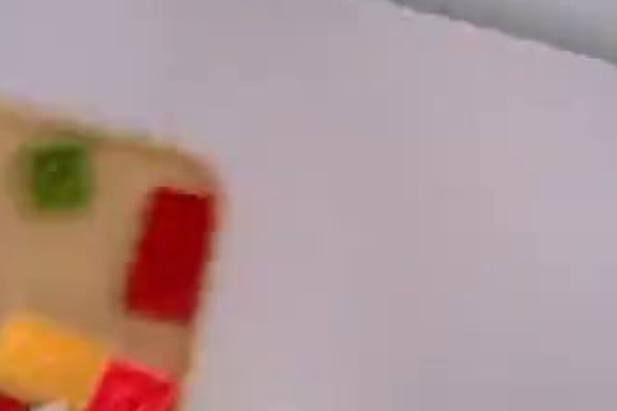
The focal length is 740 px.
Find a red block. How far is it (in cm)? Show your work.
Location: (174, 242)
Edges: (138, 248), (205, 261)
Apparent size = √((205 − 138)² + (261 − 248)²) = 68 px
Actual size ≈ 3.2 cm
Distance from the camera = focal length × actual size / apparent size = 740 × 3.2 / 68 = 34.8 cm
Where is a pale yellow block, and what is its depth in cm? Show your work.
Location: (36, 361)
Edges: (24, 401), (61, 326)
Apparent size = √((61 − 24)² + (401 − 326)²) = 84 px
Actual size ≈ 3.6 cm
Distance from the camera = focal length × actual size / apparent size = 740 × 3.6 / 84 = 31.7 cm
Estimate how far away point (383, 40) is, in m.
0.486
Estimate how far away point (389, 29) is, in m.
0.492
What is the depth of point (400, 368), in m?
0.381
